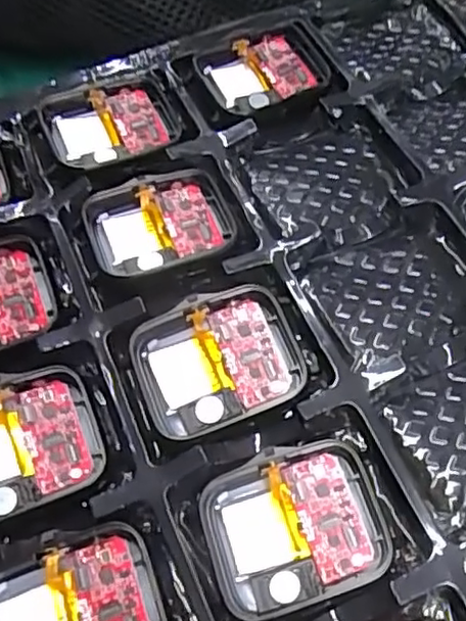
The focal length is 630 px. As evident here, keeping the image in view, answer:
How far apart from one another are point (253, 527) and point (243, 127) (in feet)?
0.430

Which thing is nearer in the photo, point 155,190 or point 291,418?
point 291,418

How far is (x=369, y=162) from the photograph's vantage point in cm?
21.4

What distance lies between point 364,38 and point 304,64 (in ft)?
0.114

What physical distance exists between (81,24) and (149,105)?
93 millimetres

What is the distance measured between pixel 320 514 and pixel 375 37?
0.617ft

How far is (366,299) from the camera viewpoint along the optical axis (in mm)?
181

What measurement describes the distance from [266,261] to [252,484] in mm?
64

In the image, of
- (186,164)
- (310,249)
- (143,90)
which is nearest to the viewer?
(310,249)

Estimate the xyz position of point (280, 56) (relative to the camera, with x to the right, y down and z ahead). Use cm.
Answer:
(1.8, -9.0, 23.4)

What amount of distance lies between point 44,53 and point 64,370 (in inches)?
7.27

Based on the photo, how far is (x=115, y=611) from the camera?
0.474 ft

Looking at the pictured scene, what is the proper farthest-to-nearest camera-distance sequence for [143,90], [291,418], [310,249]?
1. [143,90]
2. [310,249]
3. [291,418]

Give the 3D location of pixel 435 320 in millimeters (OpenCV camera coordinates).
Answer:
(59, 3, 177)

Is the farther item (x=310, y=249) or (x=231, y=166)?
(x=231, y=166)

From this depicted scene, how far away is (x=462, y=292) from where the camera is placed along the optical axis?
18.3 centimetres

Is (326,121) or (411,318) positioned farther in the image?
(326,121)

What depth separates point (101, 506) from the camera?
15.6 cm

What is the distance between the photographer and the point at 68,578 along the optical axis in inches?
5.88

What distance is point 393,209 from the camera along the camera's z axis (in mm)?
195

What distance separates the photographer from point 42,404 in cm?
17.4

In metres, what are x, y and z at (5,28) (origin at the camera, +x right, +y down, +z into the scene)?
(-0.097, -0.121, 0.301)

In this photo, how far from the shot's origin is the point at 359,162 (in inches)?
8.39
